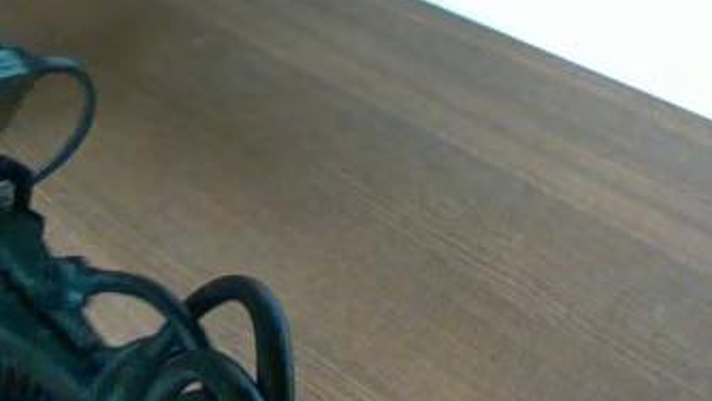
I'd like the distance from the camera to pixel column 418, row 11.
~76.1 cm.
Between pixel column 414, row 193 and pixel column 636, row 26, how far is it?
~23.7 cm.
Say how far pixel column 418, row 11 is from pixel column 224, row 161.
~26.9 cm.
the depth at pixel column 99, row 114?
~70.9 cm.
